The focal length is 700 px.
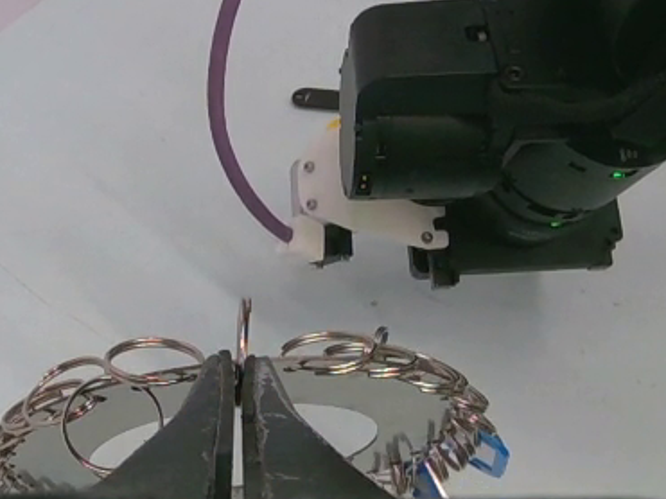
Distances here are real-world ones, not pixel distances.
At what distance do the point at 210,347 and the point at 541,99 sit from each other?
27.7 centimetres

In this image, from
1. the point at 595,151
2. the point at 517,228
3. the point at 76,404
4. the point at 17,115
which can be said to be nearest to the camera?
the point at 76,404

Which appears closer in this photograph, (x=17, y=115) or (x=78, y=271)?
(x=78, y=271)

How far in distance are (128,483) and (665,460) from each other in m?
0.38

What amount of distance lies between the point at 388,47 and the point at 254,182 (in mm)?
286

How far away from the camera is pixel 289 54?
1.934 feet

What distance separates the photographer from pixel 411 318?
0.45m

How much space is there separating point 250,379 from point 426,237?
23.5 centimetres

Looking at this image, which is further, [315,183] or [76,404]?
[315,183]

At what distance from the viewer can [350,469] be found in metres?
0.09

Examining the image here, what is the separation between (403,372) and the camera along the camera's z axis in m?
0.17

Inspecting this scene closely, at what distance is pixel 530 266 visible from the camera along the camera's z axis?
1.154 ft

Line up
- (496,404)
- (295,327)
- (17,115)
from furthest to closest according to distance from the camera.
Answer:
1. (17,115)
2. (295,327)
3. (496,404)

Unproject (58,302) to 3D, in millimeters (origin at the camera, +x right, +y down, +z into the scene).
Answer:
(-191, 37, 469)

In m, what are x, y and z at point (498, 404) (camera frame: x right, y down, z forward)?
(0.094, 0.090, 0.414)

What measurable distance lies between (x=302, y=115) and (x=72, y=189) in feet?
0.61

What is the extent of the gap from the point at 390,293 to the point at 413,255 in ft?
0.32

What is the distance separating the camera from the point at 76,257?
1.607 feet

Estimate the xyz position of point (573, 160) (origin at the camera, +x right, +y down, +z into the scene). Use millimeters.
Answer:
(83, -31, 257)

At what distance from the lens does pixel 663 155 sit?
0.836ft

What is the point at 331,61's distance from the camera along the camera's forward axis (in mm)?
580

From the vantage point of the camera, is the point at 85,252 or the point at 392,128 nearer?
the point at 392,128

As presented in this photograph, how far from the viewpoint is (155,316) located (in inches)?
18.04
